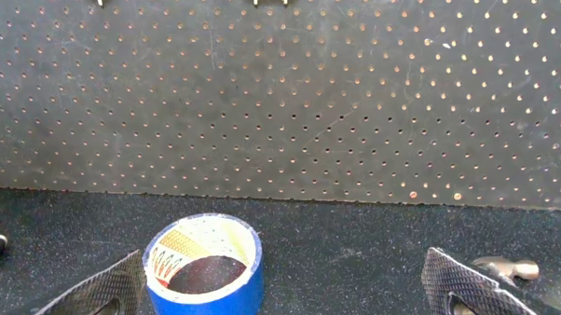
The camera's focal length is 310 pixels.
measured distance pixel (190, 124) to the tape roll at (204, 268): 15.8 cm.
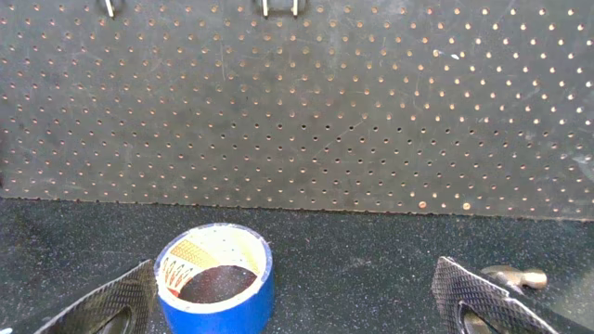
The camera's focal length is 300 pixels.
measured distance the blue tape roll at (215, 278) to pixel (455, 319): 23.1 cm.
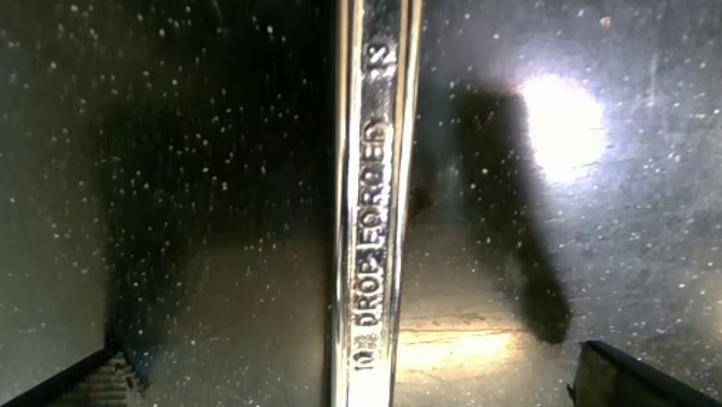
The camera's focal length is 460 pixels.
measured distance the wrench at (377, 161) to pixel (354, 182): 0.6 cm.
